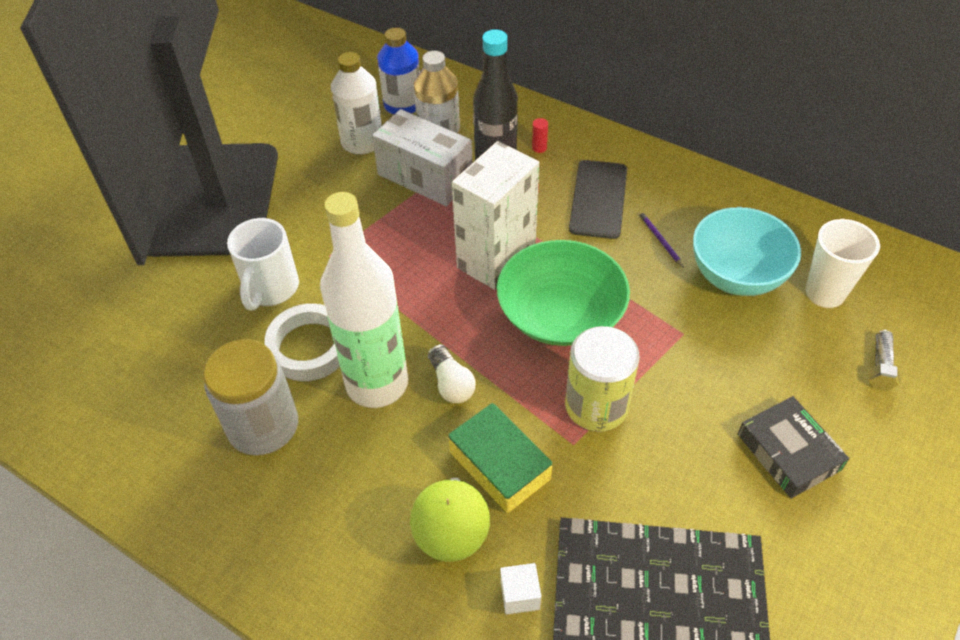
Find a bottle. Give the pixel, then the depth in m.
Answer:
[398,72], 1.311 m

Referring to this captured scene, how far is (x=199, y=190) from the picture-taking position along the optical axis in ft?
4.154

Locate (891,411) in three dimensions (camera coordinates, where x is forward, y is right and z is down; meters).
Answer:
(1.032, 0.480, 0.107)

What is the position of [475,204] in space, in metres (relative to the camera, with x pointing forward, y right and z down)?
(1.055, -0.005, -0.138)

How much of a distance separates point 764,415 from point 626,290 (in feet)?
0.725

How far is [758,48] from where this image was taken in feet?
4.275

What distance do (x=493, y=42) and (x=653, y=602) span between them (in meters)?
0.683

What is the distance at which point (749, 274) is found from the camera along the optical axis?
1158mm

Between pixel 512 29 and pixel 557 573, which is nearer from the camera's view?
pixel 557 573

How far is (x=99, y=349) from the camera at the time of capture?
1109mm

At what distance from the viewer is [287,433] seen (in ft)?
3.301

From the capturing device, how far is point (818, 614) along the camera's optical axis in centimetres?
88.9

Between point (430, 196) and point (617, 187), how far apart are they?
266mm

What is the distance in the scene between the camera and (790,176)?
1.429 m

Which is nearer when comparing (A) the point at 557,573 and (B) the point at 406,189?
(A) the point at 557,573

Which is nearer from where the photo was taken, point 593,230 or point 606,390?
point 606,390

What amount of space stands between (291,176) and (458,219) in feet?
1.077

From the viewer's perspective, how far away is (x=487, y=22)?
156.0cm

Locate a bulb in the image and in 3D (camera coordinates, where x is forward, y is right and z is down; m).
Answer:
(451,376), at (1.022, -0.033, 0.065)
